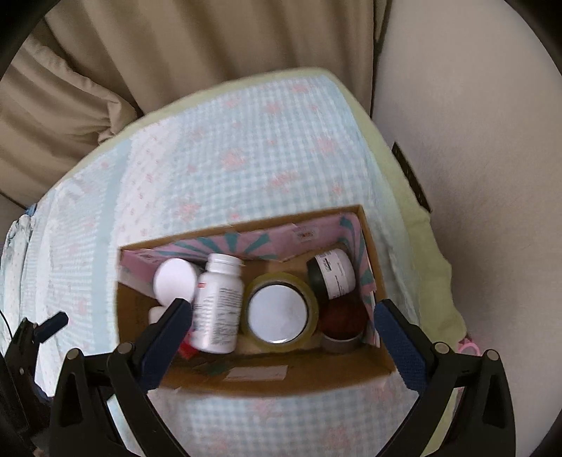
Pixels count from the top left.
Any idea how far the cardboard box at x=281, y=381 is from the tape roll at x=279, y=313?
1) 0.053 metres
2) 0.078 metres
Answer:
2
Guess how far the white pill bottle at x=220, y=306 is from the lens.
1) 0.202 metres
2) 0.433 metres
3) 0.094 metres
4) 0.927 metres
Answer:
1
How far from the camera would you say the tape roll at x=279, y=313 is?
1) 0.228 metres
2) 0.119 metres
3) 0.436 metres
4) 0.062 metres
Answer:
1
The white label at x=333, y=274 or the cardboard box at x=281, y=381: which one is farther away from the camera?
1) the white label
2) the cardboard box
Answer:
1
Checking: how far is the red-topped tin at x=340, y=322 from my camera right now?
1) 0.363 metres
2) 0.064 metres
3) 0.114 metres
4) 0.204 metres
Answer:
4
Between the spot at pixel x=337, y=326 and the spot at pixel x=180, y=200, what's closest to the camera?
1) the spot at pixel x=180, y=200
2) the spot at pixel x=337, y=326
Answer:
2
From where this photo was taken, how far away is the white-lidded jar at x=175, y=282?
1) 0.243 metres
2) 0.054 metres
3) 0.026 metres
4) 0.115 metres
Answer:
1
Distance from camera to the spot at pixel x=283, y=209 minus distance to the spot at pixel x=116, y=302: what is it?
1) 0.042 metres
2) 0.106 metres
3) 0.169 metres
4) 0.067 metres
Answer:
2
